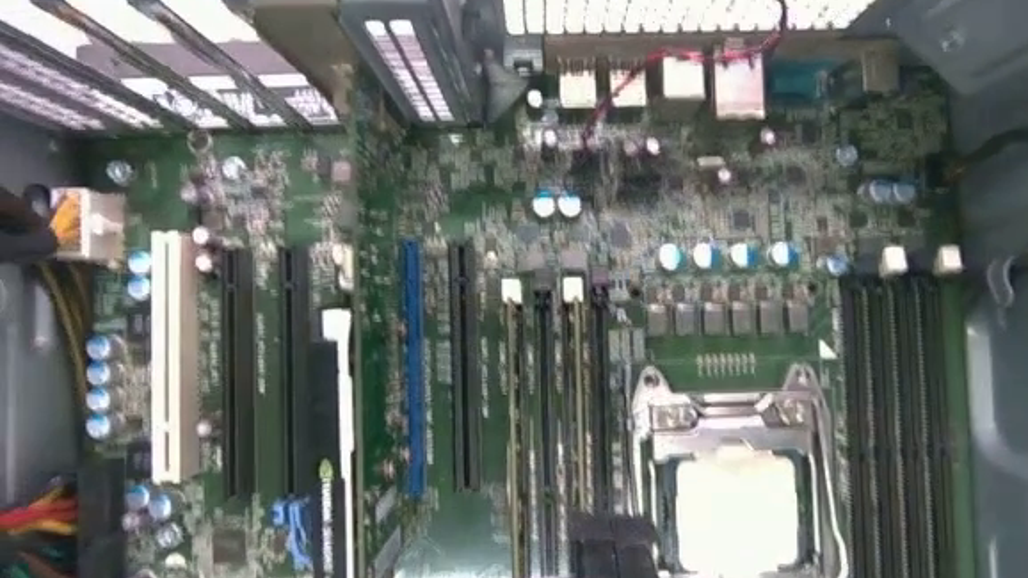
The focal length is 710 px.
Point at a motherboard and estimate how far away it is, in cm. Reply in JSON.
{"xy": [393, 345], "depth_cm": 22.3}
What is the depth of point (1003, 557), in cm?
24.7
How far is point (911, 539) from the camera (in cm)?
25.6
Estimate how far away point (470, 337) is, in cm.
25.7
